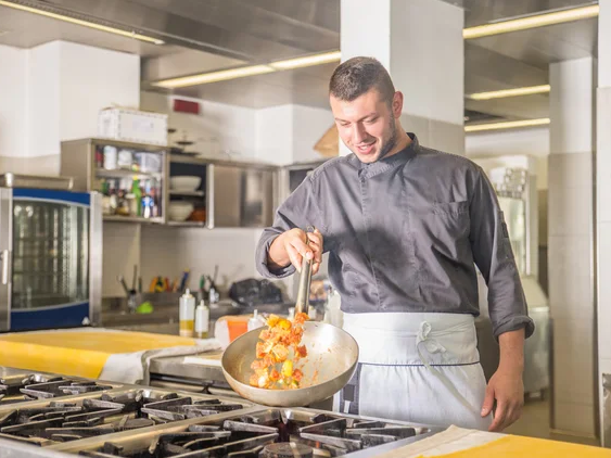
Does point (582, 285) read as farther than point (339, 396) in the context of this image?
Yes

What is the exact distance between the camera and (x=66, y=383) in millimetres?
2215

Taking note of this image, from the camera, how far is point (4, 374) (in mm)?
2437

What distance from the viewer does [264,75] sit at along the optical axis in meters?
6.67

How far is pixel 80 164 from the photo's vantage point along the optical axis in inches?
232

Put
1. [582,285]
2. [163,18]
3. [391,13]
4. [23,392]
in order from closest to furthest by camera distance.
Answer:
[23,392] < [391,13] < [163,18] < [582,285]

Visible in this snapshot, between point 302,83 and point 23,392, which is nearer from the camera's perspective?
point 23,392

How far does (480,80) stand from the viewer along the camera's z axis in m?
7.00

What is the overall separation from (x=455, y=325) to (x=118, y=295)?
4.84 metres

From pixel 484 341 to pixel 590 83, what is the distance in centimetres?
301

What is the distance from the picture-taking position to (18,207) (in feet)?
17.3

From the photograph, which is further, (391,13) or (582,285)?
(582,285)

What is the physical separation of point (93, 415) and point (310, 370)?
0.54 metres

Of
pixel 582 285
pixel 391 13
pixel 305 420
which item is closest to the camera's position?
pixel 305 420

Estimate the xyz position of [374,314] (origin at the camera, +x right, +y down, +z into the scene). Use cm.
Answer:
(19, 24, 225)

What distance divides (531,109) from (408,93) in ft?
15.5

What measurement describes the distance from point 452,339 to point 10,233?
373cm

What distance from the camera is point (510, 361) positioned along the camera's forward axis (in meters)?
2.14

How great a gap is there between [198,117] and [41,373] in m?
5.56

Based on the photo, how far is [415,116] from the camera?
4.22 metres

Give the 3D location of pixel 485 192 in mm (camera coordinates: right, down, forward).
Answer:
(506, -102, 2282)

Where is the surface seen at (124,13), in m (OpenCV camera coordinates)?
(-1.07, -1.27, 4.80)

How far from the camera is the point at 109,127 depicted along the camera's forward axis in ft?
19.9
